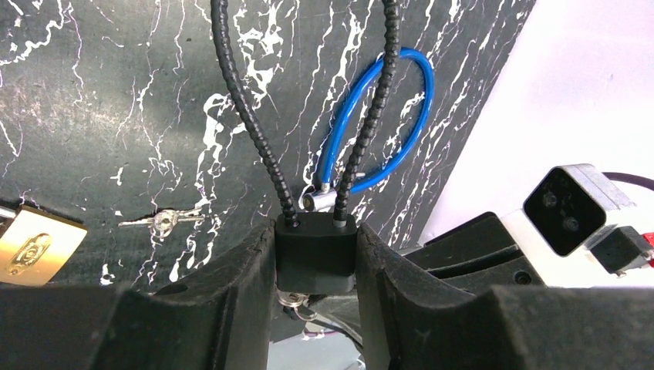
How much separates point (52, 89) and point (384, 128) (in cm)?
36.6

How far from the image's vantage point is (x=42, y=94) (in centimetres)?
21.4

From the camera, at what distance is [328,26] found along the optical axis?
33.1cm

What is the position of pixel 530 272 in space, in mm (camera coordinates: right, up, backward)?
(112, -45, -176)

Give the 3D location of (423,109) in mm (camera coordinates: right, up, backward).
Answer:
(154, 120, -503)

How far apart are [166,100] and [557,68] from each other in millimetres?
660

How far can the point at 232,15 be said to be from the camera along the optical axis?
267 mm

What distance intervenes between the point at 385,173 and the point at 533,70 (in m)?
0.38

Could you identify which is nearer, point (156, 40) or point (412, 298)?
point (412, 298)

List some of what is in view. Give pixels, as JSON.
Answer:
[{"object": "key", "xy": [297, 298]}]

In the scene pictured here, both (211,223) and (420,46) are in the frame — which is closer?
(211,223)

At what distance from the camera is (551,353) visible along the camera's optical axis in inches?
1.17

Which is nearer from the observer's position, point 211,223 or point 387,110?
point 211,223

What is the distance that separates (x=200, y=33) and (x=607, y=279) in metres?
0.31

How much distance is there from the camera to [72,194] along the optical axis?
252mm

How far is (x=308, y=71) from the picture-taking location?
13.38 inches

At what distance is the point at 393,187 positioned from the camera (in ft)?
1.84

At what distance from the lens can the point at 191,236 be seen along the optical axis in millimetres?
341
